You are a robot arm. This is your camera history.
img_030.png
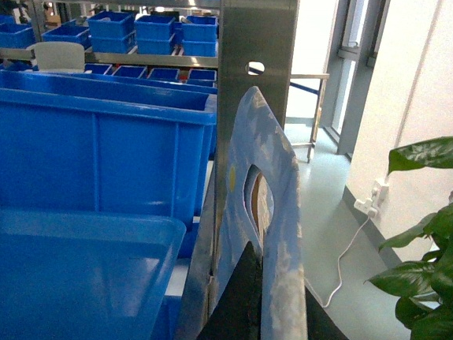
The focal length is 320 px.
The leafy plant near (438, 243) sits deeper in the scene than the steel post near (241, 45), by 69.6 cm.
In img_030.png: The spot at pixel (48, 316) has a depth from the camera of 28.8 cm.
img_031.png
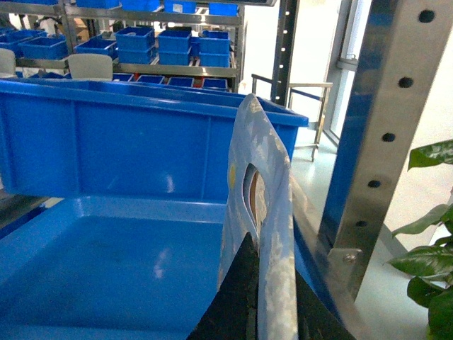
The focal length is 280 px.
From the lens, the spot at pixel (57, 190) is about 41.1 cm away.
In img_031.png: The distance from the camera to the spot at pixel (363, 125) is 24.4 cm.
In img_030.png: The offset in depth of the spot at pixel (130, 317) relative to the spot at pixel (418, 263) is -60.3 cm.
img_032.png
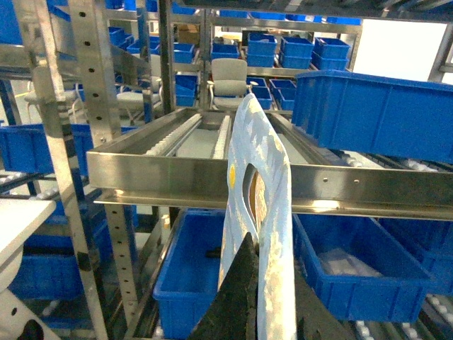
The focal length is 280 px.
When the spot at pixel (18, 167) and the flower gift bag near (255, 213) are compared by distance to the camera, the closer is the flower gift bag near (255, 213).
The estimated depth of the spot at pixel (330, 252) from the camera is 120.1 cm.
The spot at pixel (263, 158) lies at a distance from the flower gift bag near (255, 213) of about 2.6 cm.
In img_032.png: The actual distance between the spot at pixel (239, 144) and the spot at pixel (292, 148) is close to 74.7 cm.
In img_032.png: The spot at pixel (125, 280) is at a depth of 84.0 cm.
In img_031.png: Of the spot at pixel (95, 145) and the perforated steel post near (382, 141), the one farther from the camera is the spot at pixel (95, 145).
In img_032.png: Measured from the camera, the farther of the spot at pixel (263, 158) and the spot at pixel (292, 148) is the spot at pixel (292, 148).
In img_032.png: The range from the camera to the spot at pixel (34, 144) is 109.0 cm.
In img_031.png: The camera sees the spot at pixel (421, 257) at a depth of 90.4 cm.
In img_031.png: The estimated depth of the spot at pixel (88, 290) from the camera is 28.1 cm.
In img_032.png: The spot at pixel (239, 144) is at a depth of 13.2 cm.
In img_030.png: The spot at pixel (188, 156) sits 40.1 cm from the camera.
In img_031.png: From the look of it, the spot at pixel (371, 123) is 23.6 cm from the camera.
